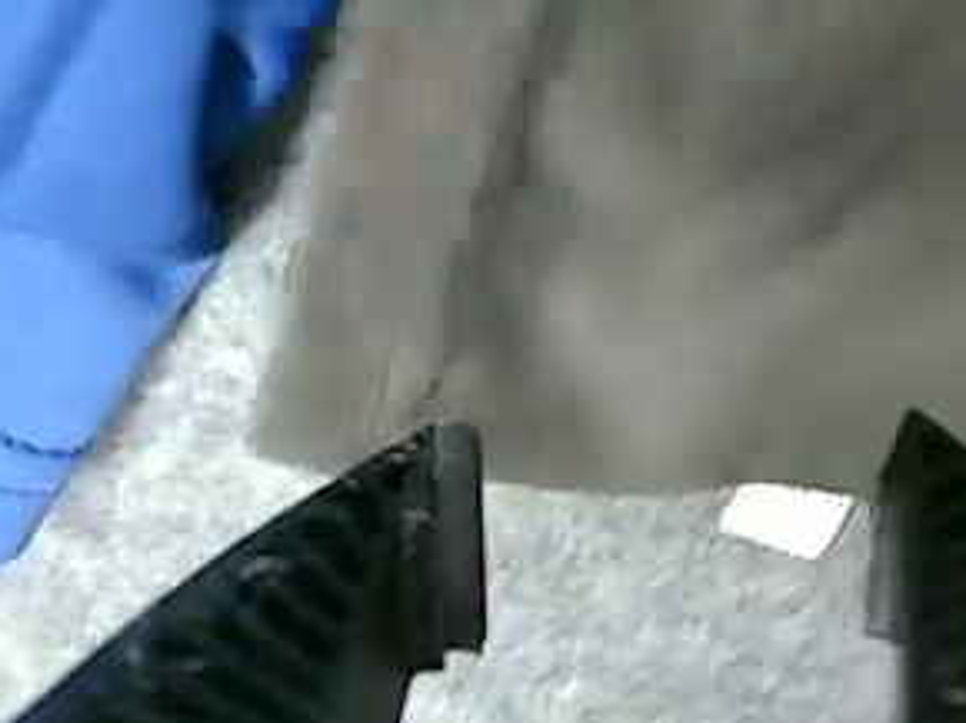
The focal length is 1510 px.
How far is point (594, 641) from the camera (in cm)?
20.2
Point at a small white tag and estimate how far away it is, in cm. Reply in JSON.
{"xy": [787, 521], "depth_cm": 19.0}
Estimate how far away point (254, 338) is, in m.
0.174
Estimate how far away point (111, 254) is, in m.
0.151
